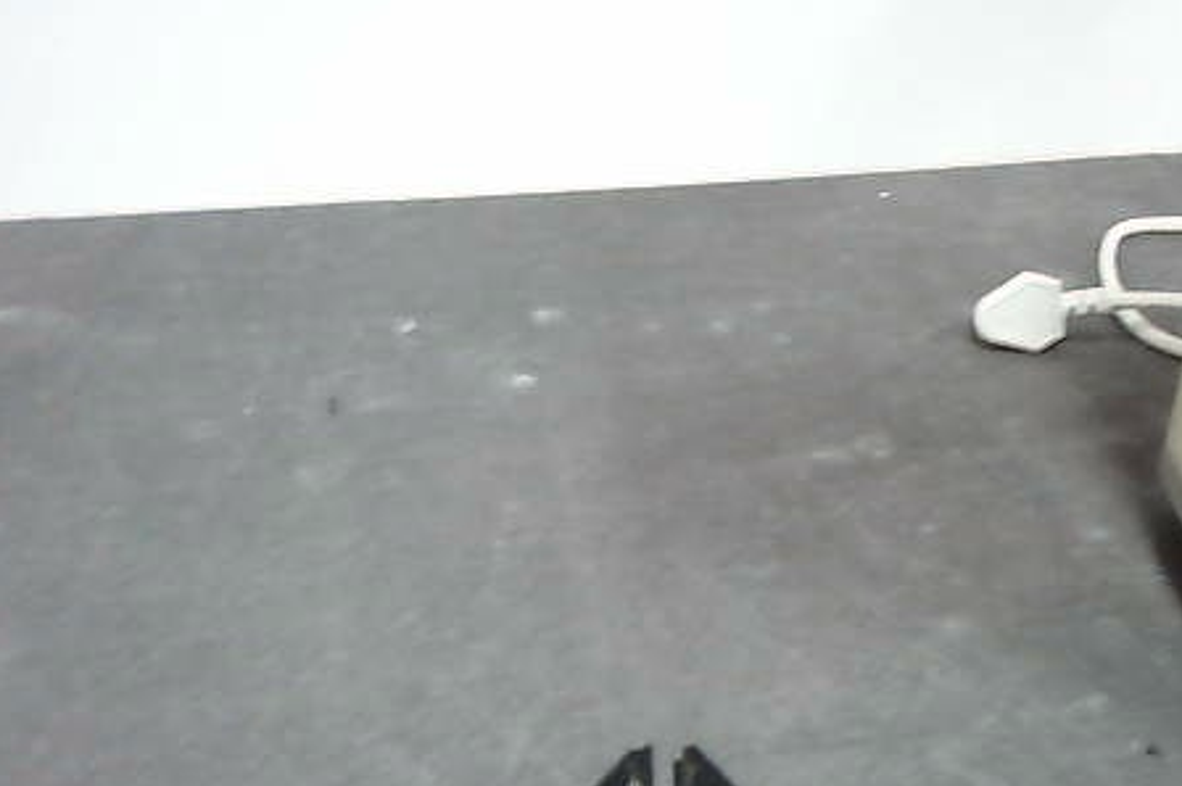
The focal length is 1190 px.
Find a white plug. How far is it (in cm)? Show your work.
Pixel: (1017, 317)
Opposite edges: (974, 312), (1067, 312)
Size in the image = 1067 - 974 = 93 px
True size: about 3.9 cm
Depth = focal length * true size / size in the image = 1190 * 3.9 / 93 = 49.9 cm
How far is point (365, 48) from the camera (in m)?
0.665
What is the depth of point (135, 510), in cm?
41.2
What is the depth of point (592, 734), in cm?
31.5
